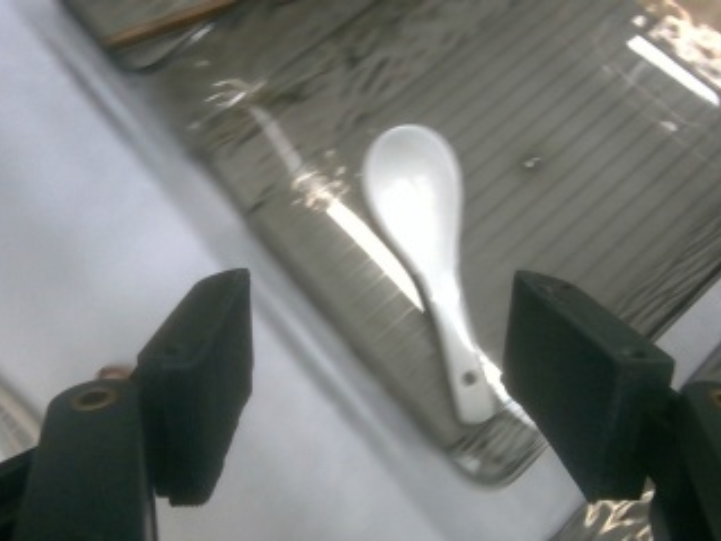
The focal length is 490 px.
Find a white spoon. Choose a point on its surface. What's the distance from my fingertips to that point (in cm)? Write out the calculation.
Where the fingertips would meet: pixel (373, 299), depth ≈ 11.2 cm
White spoon: pixel (411, 167), depth ≈ 22.5 cm
Forward = object depth - fingertip depth = 22.5 - 11.2 = 11.3 cm
Right of the fingertips ≈ 2.6 cm
Down from the fingertips ≈ -5.4 cm
Total distance = √(forward² + right² + down²) = √(11.3² + 2.6² + (-5.4)²) = 12.8 cm
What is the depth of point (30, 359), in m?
0.234
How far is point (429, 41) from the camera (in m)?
0.265
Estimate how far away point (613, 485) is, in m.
0.071
